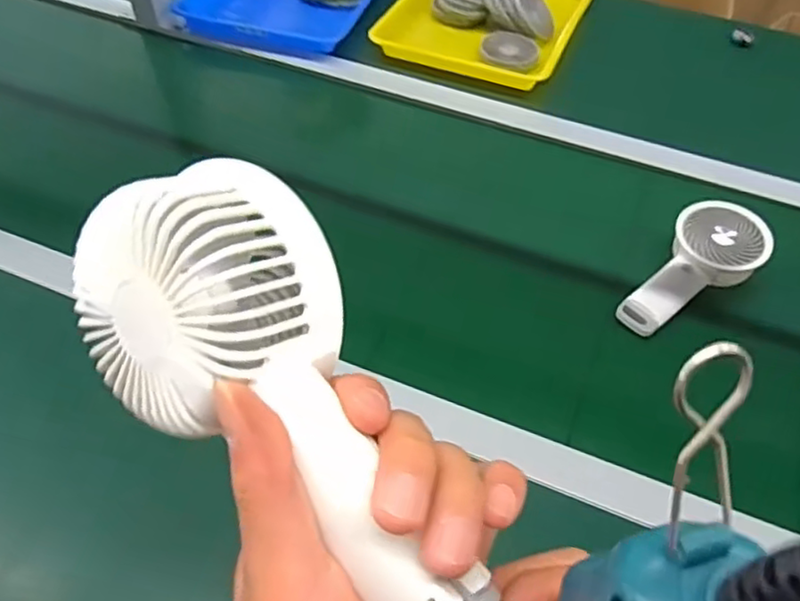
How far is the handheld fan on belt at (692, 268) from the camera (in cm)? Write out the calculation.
Endpoints: (615, 316), (768, 226)
Actual size ≈ 17.6 cm
Size in the image = sqrt((768 - 615)^2 + (316 - 226)^2) = 178 px
Focal length ≈ 650 px
Depth = focal length * actual size / size in the image = 650 * 17.6 / 178 = 64.3 cm
